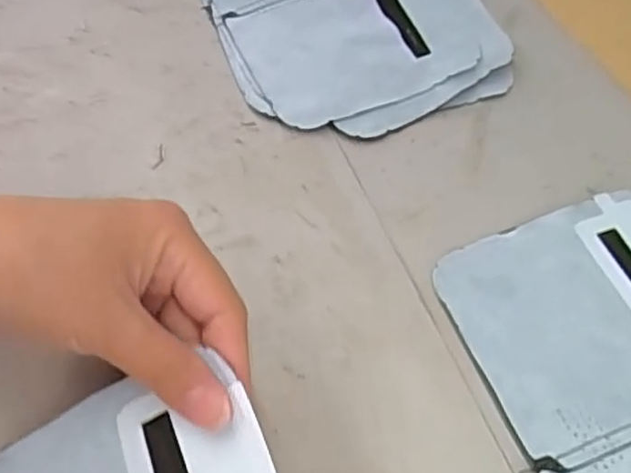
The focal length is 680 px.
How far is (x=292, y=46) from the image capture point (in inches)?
14.98

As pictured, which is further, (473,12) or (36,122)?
(473,12)

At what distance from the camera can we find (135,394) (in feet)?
0.826

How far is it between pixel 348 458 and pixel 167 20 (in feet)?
0.913

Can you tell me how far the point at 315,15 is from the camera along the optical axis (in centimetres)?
39.1

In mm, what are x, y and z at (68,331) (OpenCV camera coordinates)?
(-84, 32, 230)

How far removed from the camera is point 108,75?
0.382 meters

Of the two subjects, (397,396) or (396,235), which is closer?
(397,396)

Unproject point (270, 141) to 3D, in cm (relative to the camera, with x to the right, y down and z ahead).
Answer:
(-2.4, -5.2, 36.7)

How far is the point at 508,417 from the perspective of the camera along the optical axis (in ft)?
0.967

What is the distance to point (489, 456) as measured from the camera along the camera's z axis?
28.9cm

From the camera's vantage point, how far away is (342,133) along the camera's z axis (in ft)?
1.206

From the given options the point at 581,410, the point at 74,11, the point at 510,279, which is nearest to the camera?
the point at 581,410

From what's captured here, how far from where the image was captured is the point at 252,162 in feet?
1.179

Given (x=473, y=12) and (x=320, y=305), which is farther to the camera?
(x=473, y=12)

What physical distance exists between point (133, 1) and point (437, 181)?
21.9cm

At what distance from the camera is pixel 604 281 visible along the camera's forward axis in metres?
0.332

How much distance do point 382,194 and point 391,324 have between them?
0.073 meters

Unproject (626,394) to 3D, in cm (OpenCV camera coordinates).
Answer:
(13.2, 6.7, 30.0)

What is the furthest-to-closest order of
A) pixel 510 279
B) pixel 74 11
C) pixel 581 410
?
pixel 74 11
pixel 510 279
pixel 581 410

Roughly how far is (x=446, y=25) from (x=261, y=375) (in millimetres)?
230

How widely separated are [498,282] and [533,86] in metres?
0.135

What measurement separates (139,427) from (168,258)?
0.062 m
